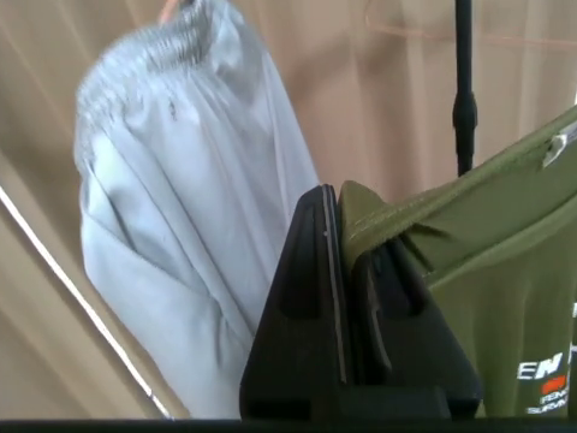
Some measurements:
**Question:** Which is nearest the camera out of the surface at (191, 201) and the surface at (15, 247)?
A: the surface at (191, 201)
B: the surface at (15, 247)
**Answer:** A

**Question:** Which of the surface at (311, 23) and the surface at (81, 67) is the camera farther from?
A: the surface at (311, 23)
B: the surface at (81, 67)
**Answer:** A

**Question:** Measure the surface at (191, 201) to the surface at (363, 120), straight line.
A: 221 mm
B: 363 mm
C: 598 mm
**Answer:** C

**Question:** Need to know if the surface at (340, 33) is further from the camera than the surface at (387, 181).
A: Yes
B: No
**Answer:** B

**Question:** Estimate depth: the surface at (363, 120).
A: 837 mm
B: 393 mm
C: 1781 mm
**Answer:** A

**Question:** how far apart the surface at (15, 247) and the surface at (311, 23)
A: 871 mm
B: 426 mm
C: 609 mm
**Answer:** C

